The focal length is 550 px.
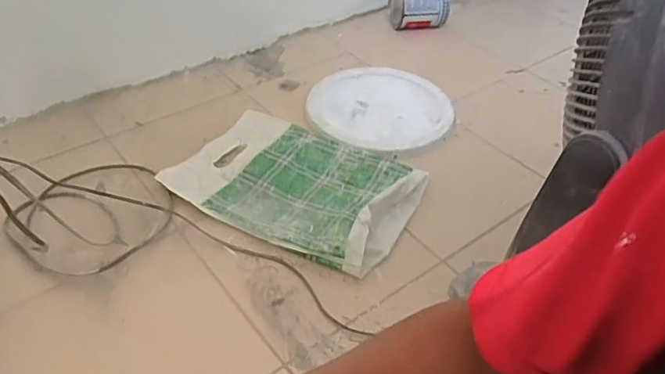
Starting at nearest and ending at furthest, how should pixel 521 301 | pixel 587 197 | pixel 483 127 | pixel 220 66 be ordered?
1. pixel 521 301
2. pixel 587 197
3. pixel 483 127
4. pixel 220 66

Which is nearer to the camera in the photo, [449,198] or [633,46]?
[633,46]

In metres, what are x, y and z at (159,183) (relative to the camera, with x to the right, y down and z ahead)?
(-0.303, -0.006, 0.976)

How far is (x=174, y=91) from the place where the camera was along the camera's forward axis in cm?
121.6

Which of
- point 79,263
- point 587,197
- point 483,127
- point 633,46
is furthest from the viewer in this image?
point 483,127

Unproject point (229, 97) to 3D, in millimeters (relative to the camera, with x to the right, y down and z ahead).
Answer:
(-228, -199, 1231)

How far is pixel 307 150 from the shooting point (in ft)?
3.491

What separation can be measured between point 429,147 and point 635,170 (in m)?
0.810

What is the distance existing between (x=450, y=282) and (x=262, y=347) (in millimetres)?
289

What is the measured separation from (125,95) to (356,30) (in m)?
0.607

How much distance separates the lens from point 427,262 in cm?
87.7

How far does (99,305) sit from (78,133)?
0.510 m

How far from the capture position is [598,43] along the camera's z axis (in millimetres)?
529

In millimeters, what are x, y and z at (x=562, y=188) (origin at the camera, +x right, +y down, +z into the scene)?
(233, 2, 562)

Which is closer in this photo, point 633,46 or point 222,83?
point 633,46

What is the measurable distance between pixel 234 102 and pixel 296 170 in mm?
290

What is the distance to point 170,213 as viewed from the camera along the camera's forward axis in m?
0.913

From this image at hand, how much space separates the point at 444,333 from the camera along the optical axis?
0.418m

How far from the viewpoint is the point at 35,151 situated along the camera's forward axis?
1.091 meters

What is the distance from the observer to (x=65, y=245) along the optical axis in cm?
84.0

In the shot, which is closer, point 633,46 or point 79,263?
point 633,46

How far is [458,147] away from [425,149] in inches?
3.18

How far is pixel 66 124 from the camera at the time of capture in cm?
114.6
